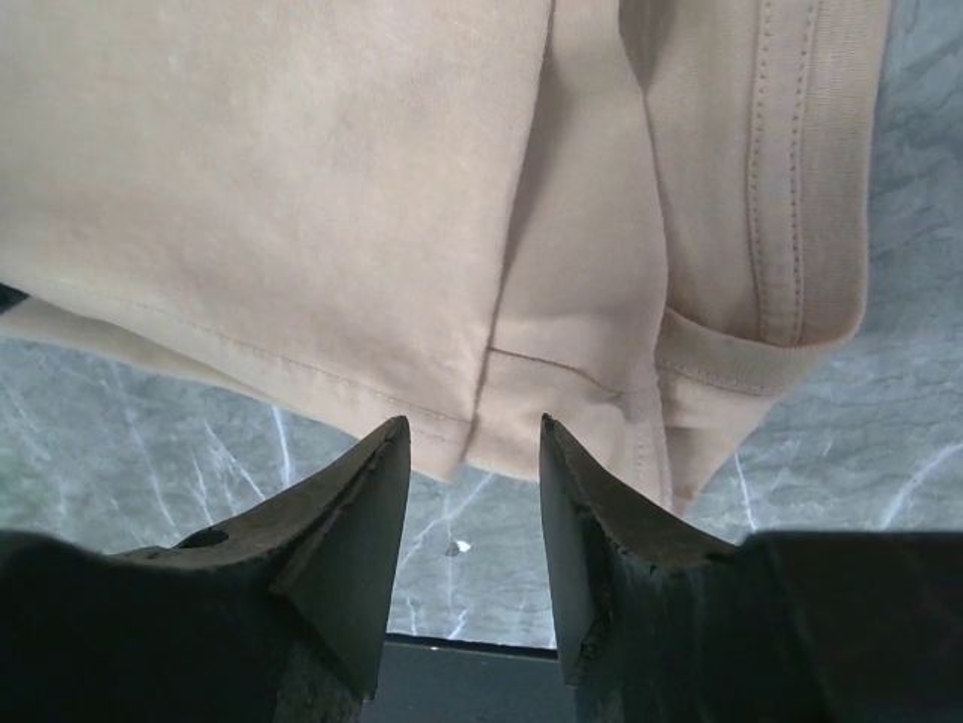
(1) Determine how far the end effector tips are from the tan cloth @ (470, 219).
(a) 5 centimeters
(b) 9 centimeters
Solution: a
